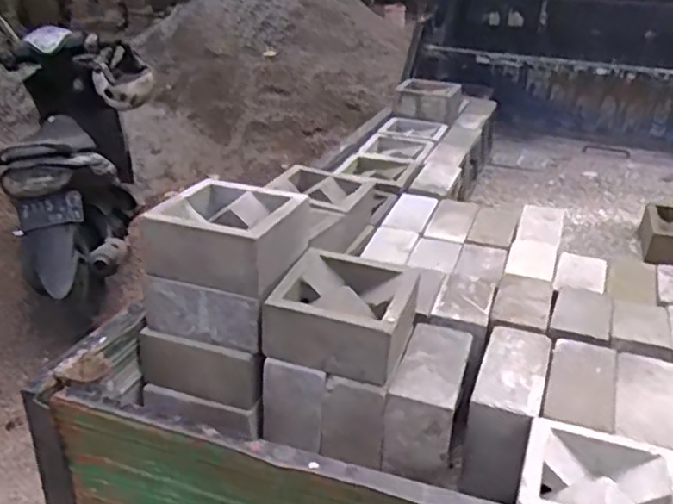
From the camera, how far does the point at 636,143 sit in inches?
95.83

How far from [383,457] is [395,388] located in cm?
12.7

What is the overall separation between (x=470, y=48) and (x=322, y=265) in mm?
1599

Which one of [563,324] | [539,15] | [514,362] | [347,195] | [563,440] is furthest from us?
[539,15]

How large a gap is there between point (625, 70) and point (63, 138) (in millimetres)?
1956

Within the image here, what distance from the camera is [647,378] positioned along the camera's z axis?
38.48 inches

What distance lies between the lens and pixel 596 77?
2.339 metres

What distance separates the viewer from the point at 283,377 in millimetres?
1011

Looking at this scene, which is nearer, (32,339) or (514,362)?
(514,362)

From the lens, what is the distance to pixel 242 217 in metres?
1.072

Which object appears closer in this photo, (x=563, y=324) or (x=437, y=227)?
(x=563, y=324)

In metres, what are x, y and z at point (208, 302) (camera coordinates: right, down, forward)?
(-0.195, 0.078, 1.008)

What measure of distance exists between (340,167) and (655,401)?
109.0cm

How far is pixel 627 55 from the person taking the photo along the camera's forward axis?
7.411 feet

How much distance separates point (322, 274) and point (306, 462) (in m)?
0.372

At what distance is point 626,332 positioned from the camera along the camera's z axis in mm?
1096

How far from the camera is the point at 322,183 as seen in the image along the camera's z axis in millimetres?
1465

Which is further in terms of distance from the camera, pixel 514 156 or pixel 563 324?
pixel 514 156

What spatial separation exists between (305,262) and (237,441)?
0.351 m

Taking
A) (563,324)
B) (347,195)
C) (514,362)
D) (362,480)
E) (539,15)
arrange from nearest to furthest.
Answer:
(362,480), (514,362), (563,324), (347,195), (539,15)

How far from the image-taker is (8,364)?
2.238 m

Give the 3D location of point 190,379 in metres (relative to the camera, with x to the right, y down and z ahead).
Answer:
(-0.234, 0.205, 1.062)

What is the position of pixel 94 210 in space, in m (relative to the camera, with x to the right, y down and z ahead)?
(-0.925, -0.158, 2.550)
